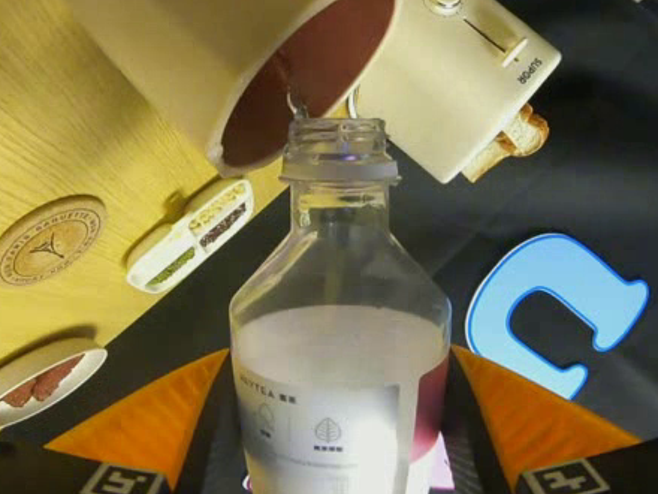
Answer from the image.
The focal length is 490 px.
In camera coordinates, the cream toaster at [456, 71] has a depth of 38.9 cm.
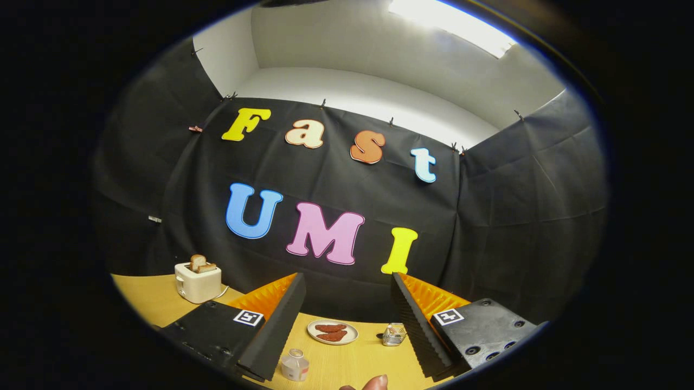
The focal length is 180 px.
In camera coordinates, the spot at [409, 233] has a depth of 91.3 cm.
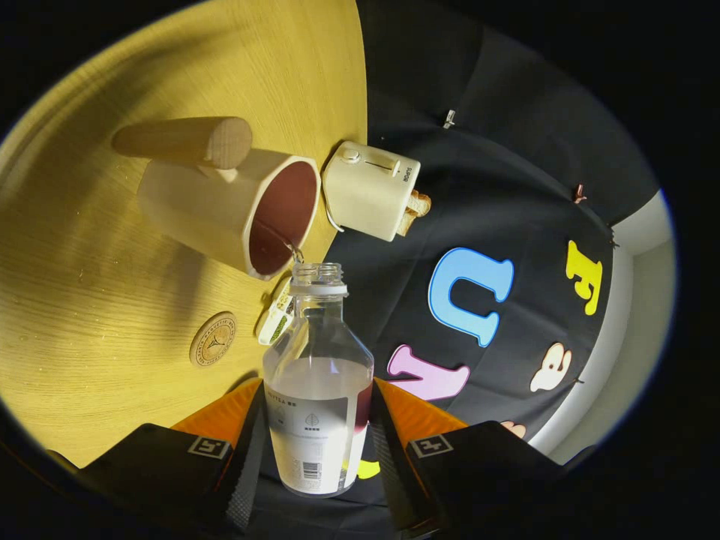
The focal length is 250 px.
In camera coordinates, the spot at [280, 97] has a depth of 20.8 cm.
